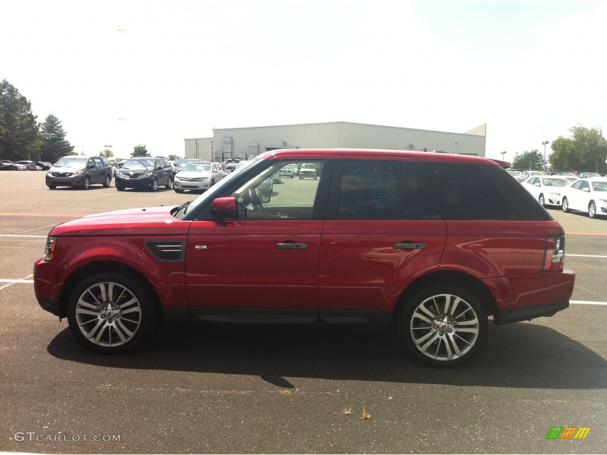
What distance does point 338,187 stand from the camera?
15.2 ft

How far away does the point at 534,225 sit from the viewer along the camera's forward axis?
4.58 meters

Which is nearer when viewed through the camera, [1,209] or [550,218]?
[550,218]

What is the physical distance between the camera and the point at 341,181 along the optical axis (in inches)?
183

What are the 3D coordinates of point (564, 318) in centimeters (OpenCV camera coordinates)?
(297, 104, 620)

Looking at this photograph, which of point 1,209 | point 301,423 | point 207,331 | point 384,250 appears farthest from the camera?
point 1,209

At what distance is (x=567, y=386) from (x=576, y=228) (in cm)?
1421

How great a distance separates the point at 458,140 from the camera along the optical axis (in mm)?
73812

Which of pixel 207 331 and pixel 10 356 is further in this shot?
pixel 207 331

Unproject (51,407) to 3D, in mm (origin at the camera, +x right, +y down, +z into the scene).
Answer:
(-1704, 1219, 3676)

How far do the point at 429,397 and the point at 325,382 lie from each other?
2.61 feet

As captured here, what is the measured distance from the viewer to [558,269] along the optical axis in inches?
183

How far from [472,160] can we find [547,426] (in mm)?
2256

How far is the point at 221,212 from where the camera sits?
452 centimetres

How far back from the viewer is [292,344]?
5.13 m

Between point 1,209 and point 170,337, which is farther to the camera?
point 1,209

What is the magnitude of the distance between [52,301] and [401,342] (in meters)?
3.05

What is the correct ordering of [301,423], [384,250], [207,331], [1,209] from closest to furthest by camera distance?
1. [301,423]
2. [384,250]
3. [207,331]
4. [1,209]

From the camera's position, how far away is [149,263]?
4.57 m

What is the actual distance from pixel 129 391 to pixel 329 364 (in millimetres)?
1636

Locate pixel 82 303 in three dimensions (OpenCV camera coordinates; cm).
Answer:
(-189, 65, 465)

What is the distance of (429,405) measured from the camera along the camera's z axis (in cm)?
388

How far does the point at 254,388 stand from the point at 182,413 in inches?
24.7
